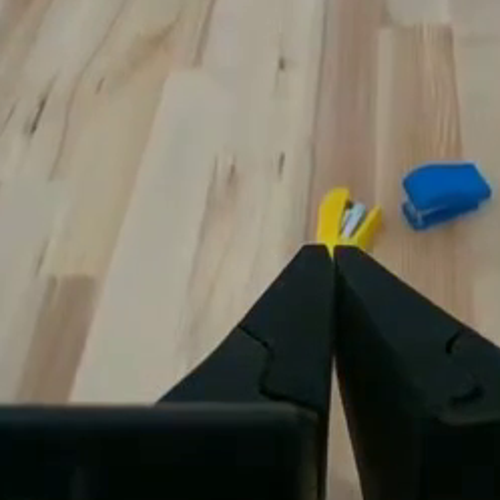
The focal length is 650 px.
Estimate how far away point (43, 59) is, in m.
0.45
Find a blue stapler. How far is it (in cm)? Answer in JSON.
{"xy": [444, 185], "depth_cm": 29.8}
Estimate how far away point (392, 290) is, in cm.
8.6
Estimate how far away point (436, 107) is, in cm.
35.7
